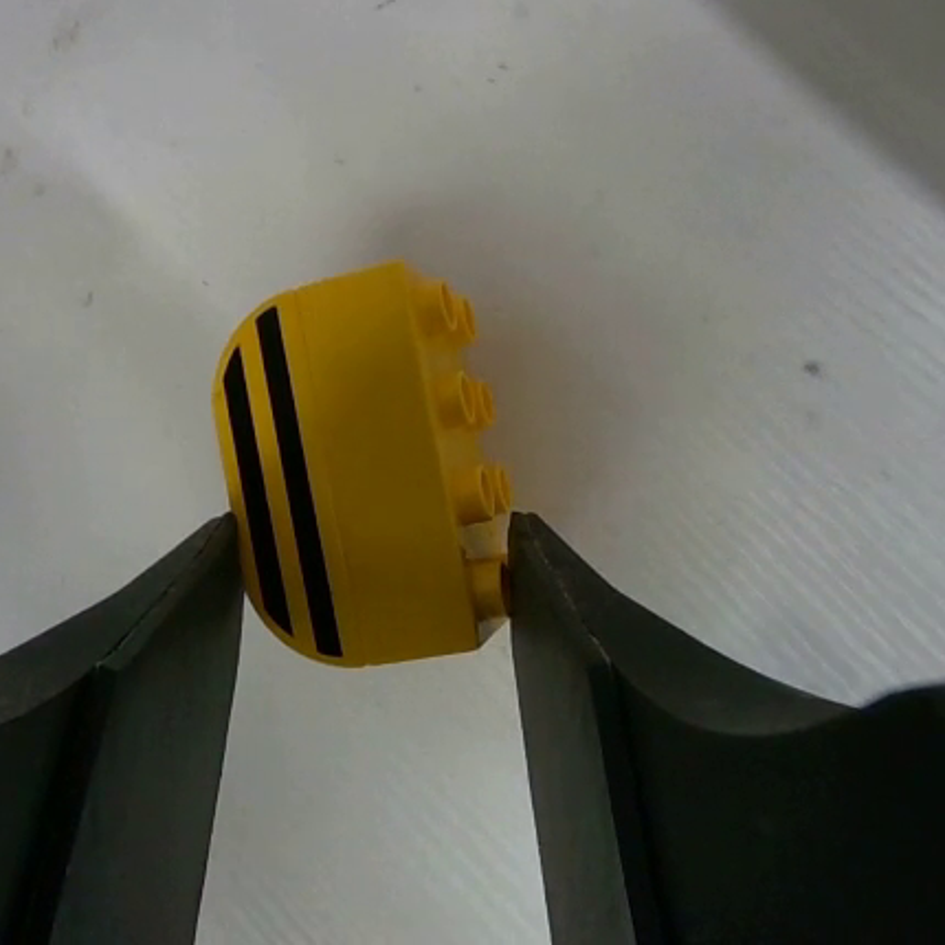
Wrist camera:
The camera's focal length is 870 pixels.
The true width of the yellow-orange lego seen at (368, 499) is 4 cm.
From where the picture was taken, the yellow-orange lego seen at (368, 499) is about 14 cm away.
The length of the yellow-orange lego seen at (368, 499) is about 6 cm.
